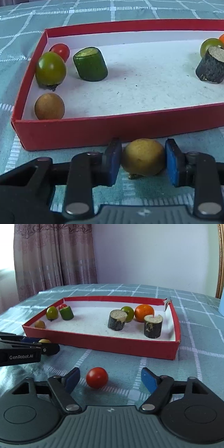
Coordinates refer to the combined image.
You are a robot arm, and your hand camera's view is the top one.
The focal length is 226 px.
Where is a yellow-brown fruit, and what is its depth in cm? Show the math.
Location: (143, 160)
Opposite edges: (141, 138), (144, 176)
Size in pixels = √((144 − 141)² + (176 − 138)²) = 38 px
True size ≈ 2.5 cm
Depth = focal length × true size ÷ size in pixels = 226 × 2.5 ÷ 38 = 14.9 cm
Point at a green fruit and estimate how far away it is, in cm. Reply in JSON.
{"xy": [211, 43], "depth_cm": 27.6}
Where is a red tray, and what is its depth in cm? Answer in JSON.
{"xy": [165, 123], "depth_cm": 17.3}
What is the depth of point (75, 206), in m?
0.06
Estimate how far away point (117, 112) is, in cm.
20.6
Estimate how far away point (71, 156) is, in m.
0.16
